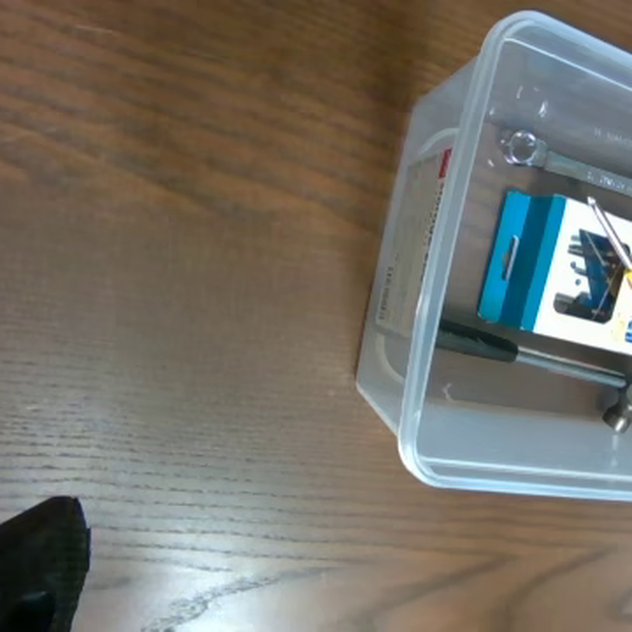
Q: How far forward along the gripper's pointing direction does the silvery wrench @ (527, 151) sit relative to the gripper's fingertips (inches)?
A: 10.6 in forward.
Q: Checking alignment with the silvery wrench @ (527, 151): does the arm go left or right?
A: Hmm, right.
